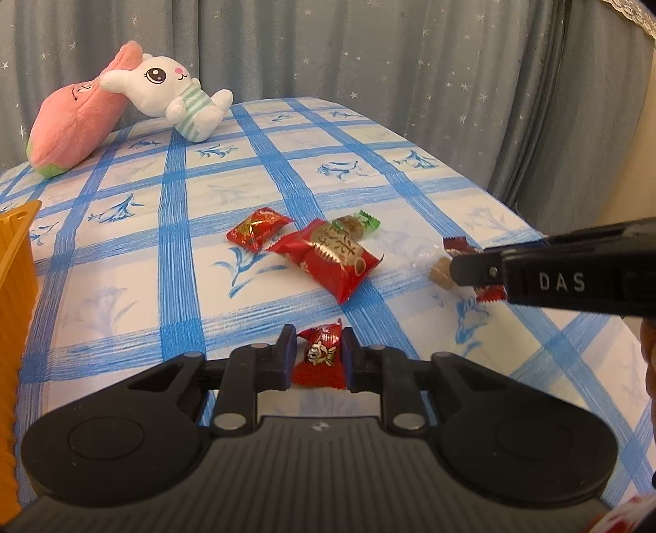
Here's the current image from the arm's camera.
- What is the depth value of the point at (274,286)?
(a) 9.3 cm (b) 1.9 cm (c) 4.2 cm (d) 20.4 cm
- d
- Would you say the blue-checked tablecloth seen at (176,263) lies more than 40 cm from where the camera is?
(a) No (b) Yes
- a
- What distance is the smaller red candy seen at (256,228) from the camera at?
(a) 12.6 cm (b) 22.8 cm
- b
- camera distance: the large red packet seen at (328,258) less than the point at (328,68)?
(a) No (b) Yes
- b
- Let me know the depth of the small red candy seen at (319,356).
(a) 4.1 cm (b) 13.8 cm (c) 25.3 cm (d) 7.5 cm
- b
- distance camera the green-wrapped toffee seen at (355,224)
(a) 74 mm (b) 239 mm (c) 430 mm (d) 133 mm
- b
